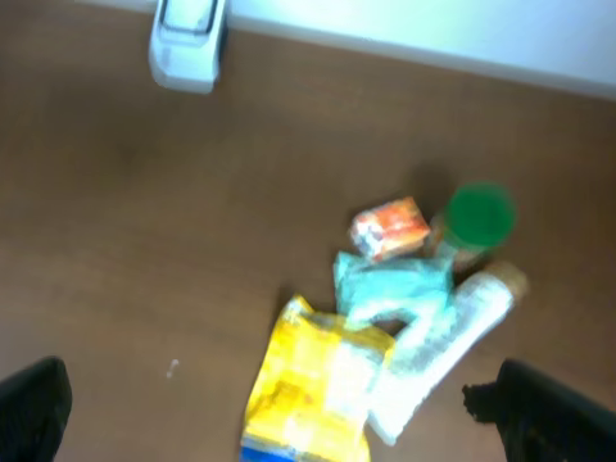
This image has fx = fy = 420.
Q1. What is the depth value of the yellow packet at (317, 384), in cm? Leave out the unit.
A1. 42.8

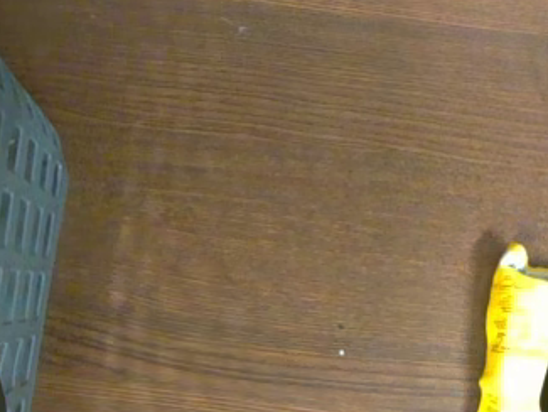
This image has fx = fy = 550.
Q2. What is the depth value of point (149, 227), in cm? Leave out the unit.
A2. 38.1

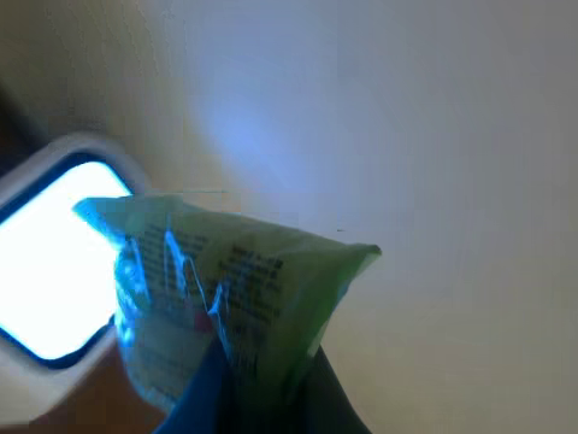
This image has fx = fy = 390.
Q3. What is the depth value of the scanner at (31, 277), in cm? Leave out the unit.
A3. 15.6

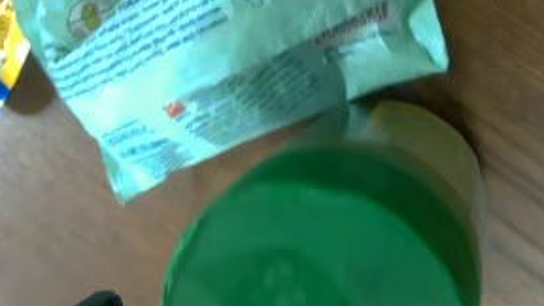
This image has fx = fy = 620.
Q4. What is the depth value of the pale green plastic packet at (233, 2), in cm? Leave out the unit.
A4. 15.4

